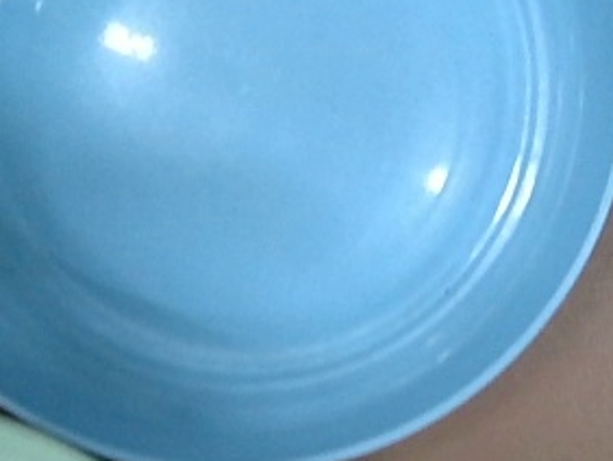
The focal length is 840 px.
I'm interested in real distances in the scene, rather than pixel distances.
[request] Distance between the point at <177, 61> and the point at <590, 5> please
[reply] ~10.8 centimeters
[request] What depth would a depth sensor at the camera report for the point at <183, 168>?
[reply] 23.2 centimeters, roughly.
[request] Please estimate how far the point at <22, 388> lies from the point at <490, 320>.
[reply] Just about 12.1 centimeters.
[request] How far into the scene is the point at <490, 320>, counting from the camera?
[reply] 21.3 centimeters, roughly.
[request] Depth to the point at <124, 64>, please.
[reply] That's 23.4 centimeters.
